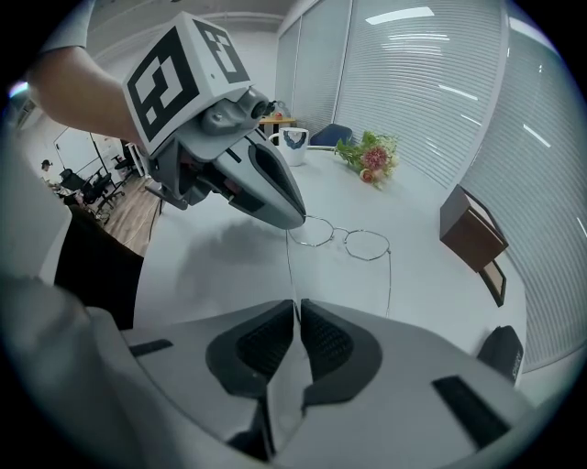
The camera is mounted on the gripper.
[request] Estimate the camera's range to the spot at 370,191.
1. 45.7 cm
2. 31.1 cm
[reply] 2. 31.1 cm
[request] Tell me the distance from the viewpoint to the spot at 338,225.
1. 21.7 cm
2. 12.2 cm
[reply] 1. 21.7 cm
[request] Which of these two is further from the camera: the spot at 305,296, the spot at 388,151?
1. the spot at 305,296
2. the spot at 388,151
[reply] 2. the spot at 388,151
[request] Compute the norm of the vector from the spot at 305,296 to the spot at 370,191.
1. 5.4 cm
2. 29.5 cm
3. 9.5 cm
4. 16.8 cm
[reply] 2. 29.5 cm
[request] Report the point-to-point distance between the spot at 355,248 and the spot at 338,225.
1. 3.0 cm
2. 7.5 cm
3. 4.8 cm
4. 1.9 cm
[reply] 3. 4.8 cm
